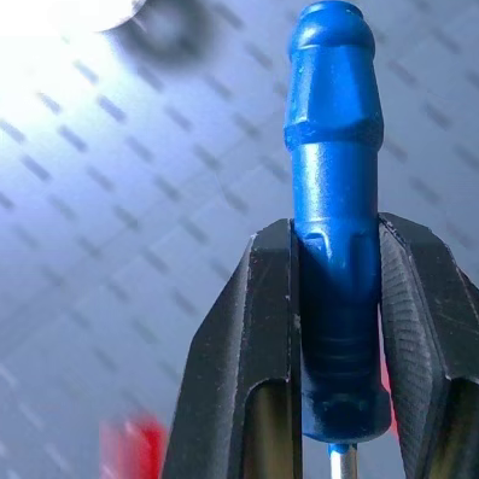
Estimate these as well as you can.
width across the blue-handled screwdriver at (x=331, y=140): 1.7 cm
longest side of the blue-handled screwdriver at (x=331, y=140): 9.1 cm
